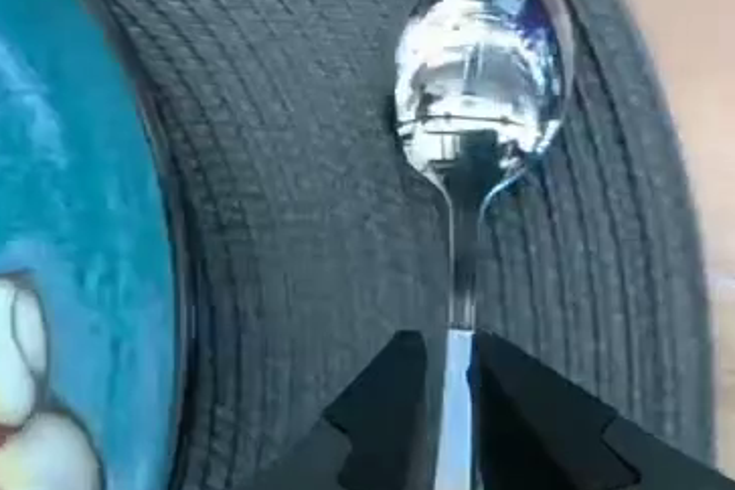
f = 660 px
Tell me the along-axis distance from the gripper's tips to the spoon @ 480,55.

approximately 1.2 in

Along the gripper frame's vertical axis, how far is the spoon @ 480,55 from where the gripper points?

1.8 in up

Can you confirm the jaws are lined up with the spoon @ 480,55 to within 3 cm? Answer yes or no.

no

